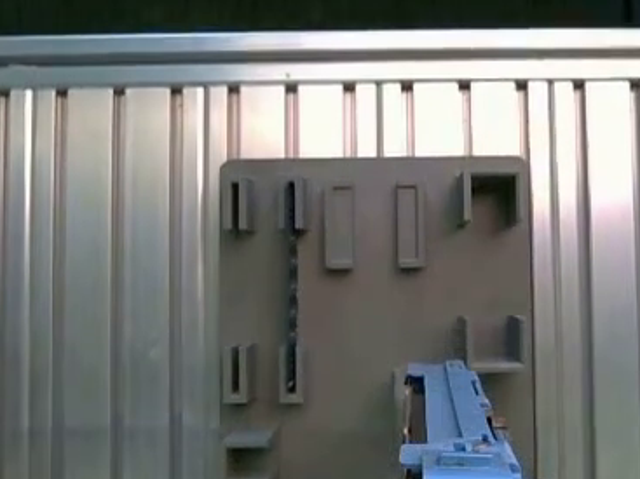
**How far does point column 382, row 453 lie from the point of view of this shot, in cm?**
Looking through the camera, point column 382, row 453 is about 45.6 centimetres away.

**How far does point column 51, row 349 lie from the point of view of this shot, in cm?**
Looking through the camera, point column 51, row 349 is about 48.9 centimetres away.

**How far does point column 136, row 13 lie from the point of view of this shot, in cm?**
Looking through the camera, point column 136, row 13 is about 133.9 centimetres away.

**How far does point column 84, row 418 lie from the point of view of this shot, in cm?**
Looking through the camera, point column 84, row 418 is about 48.4 centimetres away.

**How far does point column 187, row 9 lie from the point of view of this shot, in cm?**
Looking through the camera, point column 187, row 9 is about 132.8 centimetres away.

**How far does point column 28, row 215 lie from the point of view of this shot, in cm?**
Looking through the camera, point column 28, row 215 is about 49.8 centimetres away.

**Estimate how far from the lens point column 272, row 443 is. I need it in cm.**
The camera is separated from point column 272, row 443 by 44.8 centimetres.

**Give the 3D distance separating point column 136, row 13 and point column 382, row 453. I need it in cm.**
Point column 136, row 13 and point column 382, row 453 sit about 111.5 centimetres from each other.

